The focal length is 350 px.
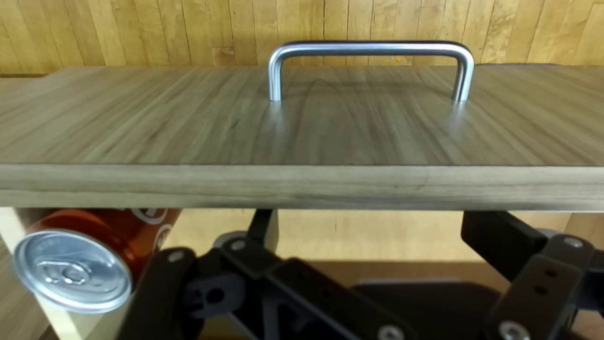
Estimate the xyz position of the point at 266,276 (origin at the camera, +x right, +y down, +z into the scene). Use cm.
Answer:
(-1.0, 2.9, 9.5)

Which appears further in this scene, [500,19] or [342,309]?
[500,19]

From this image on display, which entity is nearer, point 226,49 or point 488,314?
point 488,314

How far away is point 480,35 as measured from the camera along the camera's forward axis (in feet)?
2.675

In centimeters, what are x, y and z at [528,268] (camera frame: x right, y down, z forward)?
(6.1, 2.7, 9.4)

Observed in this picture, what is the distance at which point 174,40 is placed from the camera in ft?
2.757

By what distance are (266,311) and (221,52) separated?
0.843 m

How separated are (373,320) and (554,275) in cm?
5.4

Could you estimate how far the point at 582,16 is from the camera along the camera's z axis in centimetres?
79.0

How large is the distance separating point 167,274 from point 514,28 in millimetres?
952

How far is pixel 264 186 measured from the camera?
137 mm

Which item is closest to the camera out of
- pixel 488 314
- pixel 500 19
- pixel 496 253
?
pixel 488 314

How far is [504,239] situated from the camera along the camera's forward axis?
12.9 centimetres

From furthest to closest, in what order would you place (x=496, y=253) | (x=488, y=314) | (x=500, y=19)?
(x=500, y=19)
(x=496, y=253)
(x=488, y=314)

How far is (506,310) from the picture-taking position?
0.252ft

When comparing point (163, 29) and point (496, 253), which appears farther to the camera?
point (163, 29)

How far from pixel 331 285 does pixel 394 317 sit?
1.9 cm

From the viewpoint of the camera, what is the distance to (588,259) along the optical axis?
11.2 cm

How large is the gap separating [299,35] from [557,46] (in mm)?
615

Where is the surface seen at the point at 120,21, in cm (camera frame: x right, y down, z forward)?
(-43.6, -35.2, 82.1)

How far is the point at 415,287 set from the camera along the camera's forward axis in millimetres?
96

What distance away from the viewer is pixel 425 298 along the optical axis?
92 millimetres

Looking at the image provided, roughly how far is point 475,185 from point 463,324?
66mm
